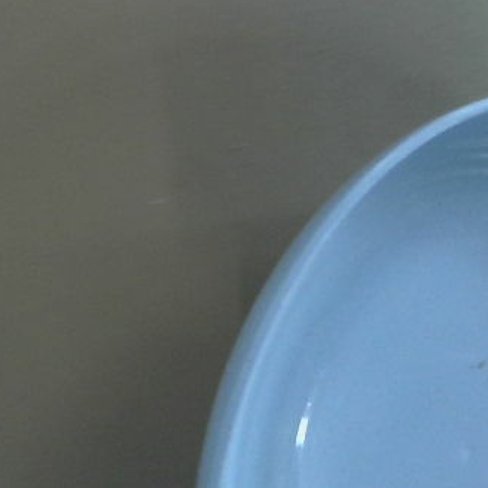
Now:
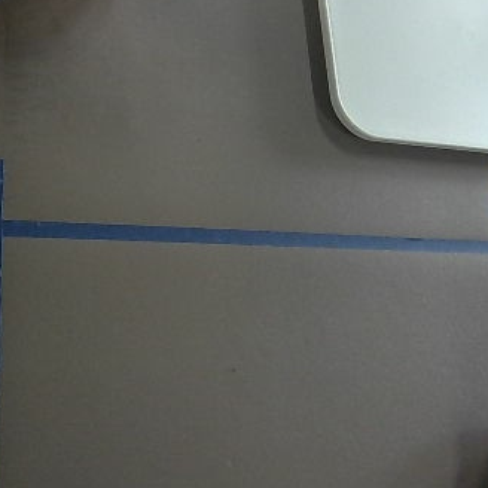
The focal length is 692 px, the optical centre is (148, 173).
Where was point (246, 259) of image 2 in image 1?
out of view
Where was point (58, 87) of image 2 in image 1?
out of view
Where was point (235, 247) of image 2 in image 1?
out of view
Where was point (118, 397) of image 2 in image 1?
out of view
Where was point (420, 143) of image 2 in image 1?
out of view
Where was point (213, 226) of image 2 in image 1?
out of view
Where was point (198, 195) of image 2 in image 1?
out of view
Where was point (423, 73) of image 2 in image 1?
out of view
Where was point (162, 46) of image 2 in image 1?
out of view
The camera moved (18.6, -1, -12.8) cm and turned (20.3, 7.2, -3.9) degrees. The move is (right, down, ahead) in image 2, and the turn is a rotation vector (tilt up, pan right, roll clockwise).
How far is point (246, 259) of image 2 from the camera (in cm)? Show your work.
Same point in image 1: out of view, so can't triangulate
Estimated depth ≈ 44.5 cm
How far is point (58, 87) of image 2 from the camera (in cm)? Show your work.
Same point in image 1: out of view, so can't triangulate
Estimated depth ≈ 43.0 cm
